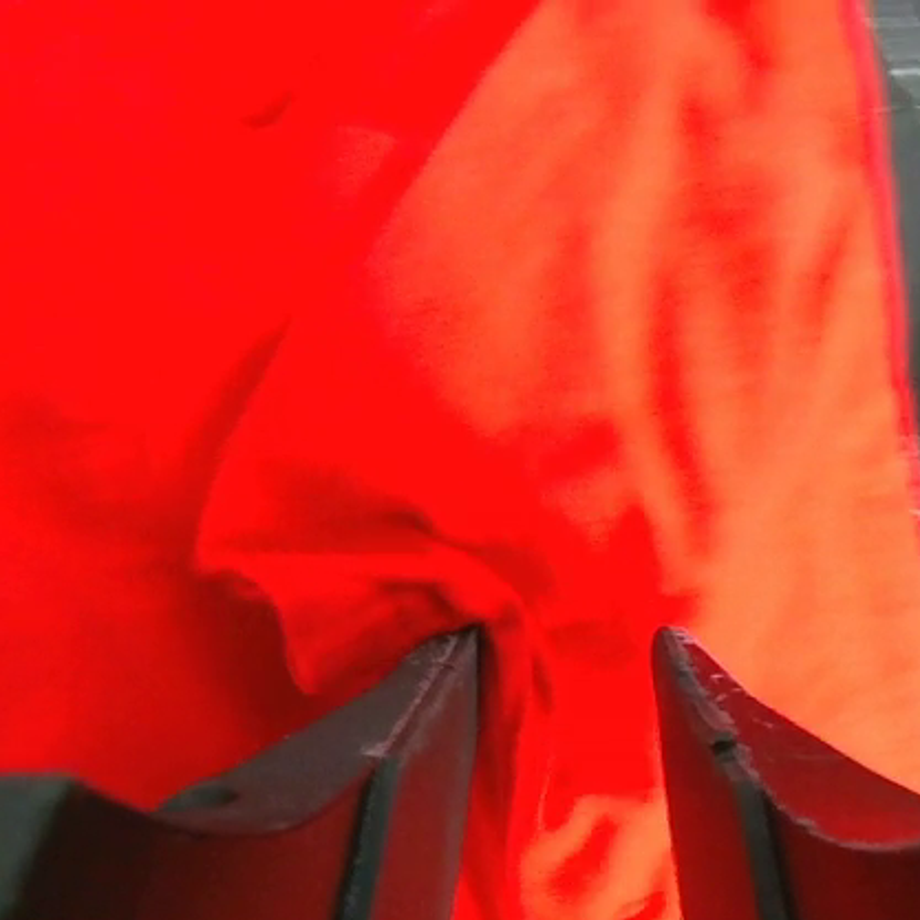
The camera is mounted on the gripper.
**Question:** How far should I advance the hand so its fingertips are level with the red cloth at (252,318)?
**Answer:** 20 mm

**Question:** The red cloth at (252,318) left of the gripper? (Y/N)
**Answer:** Y

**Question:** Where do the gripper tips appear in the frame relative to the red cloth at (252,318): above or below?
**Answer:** below

